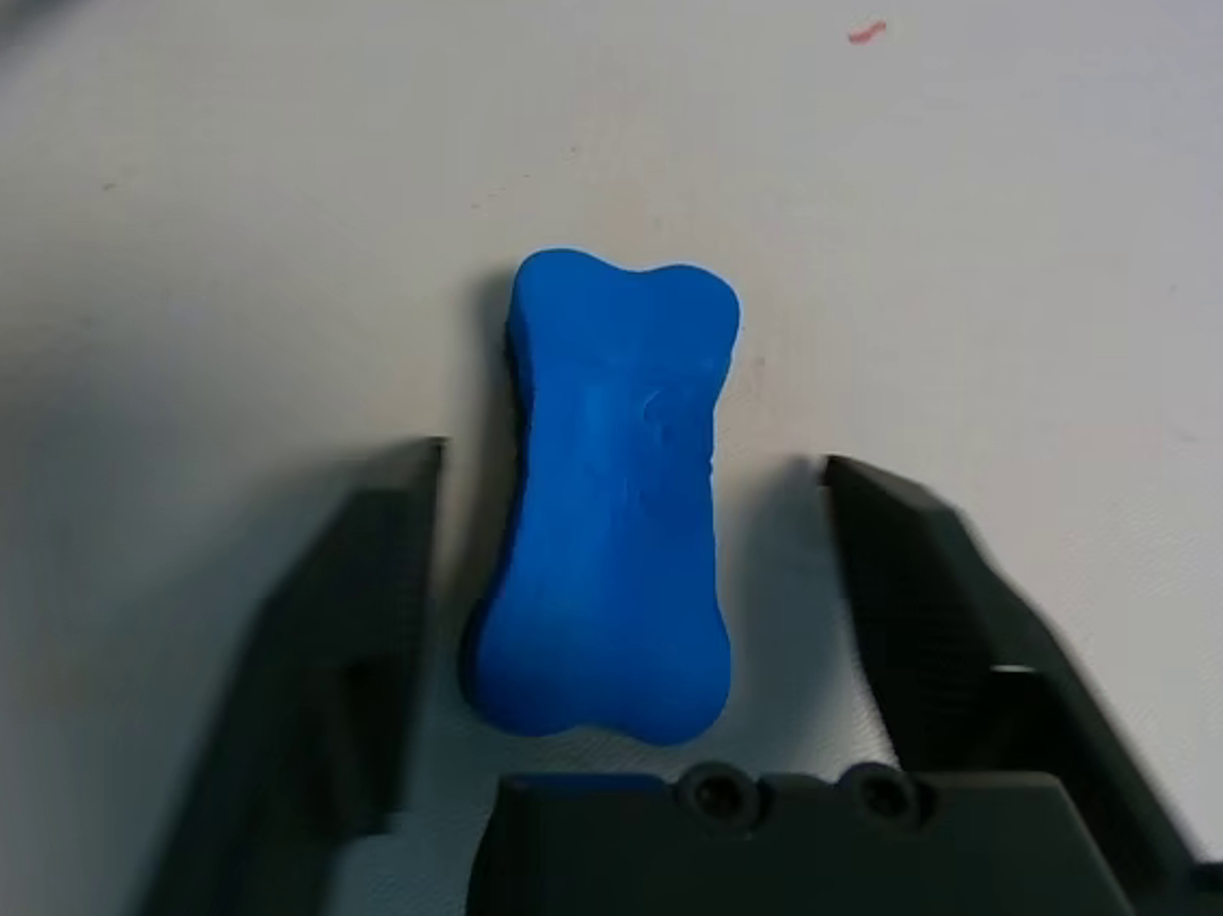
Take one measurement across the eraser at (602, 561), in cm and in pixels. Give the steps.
Real size ≈ 7.0 cm
Opposite edges: (591, 727), (622, 268)
Size in pixels = √((622 - 591)² + (727 - 268)²) = 460 px
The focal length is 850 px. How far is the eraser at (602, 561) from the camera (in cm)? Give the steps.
Distance from the camera = focal length · real size / size in pixels = 850 · 7.0 / 460 = 12.9 cm
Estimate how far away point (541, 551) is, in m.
0.116
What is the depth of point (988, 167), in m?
0.163
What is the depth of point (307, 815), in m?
0.076
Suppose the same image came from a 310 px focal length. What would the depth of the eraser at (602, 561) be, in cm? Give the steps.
Distance from the camera = focal length · real size / size in pixels = 310 · 7.0 / 460 = 4.7 cm
